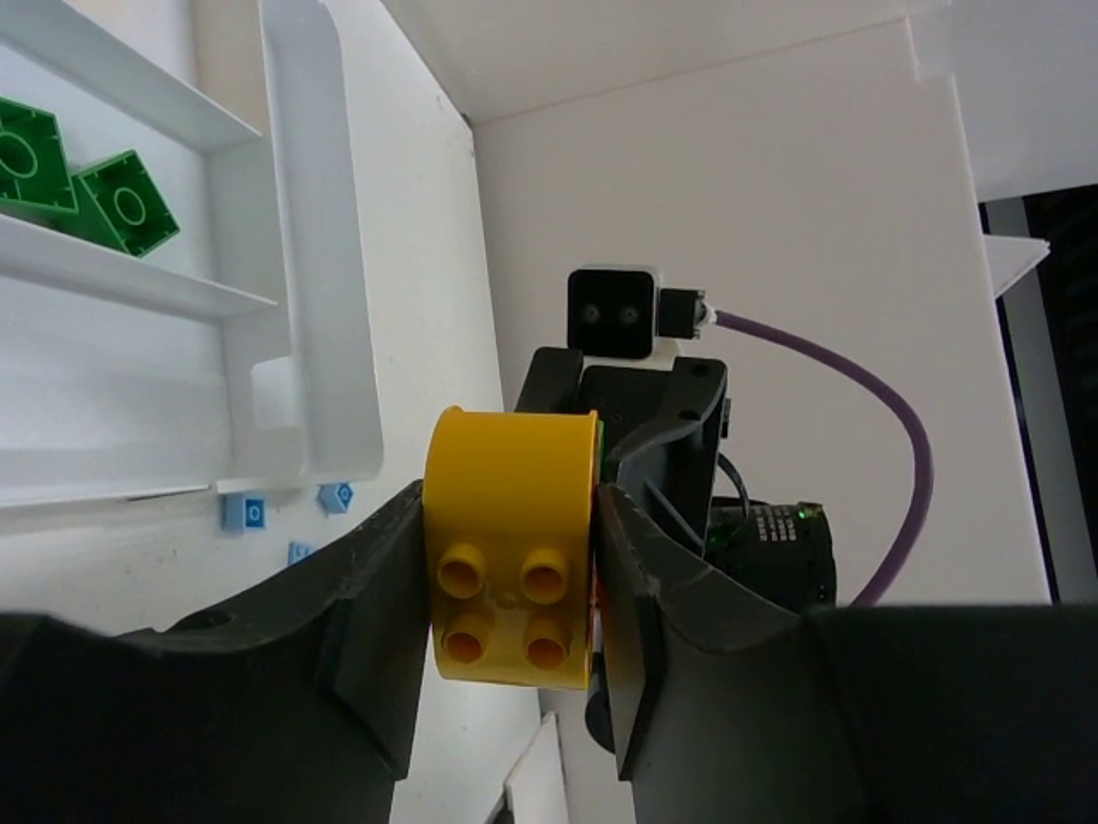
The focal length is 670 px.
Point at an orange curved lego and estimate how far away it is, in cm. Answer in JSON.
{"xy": [512, 541], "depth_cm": 12.7}
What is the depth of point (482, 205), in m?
0.833
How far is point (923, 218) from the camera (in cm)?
72.1
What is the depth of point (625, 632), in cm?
9.1
